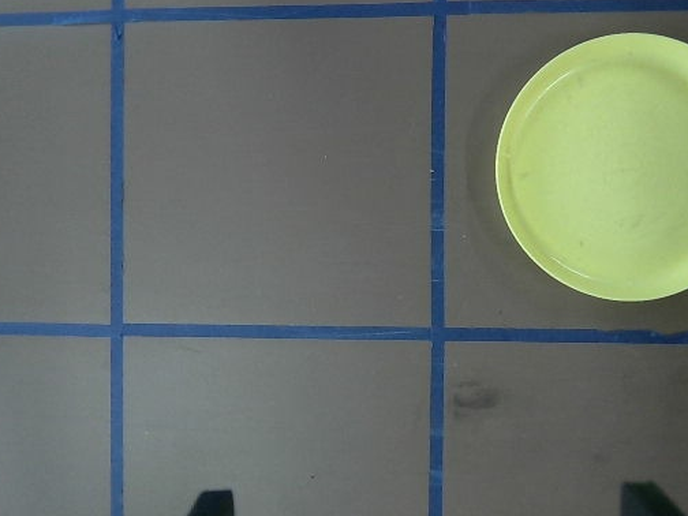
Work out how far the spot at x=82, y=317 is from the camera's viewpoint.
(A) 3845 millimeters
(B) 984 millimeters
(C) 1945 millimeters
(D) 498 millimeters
(D) 498 millimeters
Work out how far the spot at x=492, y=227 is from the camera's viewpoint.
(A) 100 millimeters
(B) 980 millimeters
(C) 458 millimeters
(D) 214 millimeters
(C) 458 millimeters
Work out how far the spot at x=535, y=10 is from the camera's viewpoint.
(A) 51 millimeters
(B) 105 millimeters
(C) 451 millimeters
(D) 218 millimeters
(C) 451 millimeters
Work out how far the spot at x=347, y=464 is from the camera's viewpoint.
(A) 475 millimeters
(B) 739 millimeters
(A) 475 millimeters
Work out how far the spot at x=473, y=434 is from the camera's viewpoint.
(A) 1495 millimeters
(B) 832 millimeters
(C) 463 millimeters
(C) 463 millimeters
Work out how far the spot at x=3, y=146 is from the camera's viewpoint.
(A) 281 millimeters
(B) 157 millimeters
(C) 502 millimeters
(C) 502 millimeters
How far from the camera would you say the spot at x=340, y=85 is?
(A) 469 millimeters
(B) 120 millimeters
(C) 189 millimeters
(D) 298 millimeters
(A) 469 millimeters
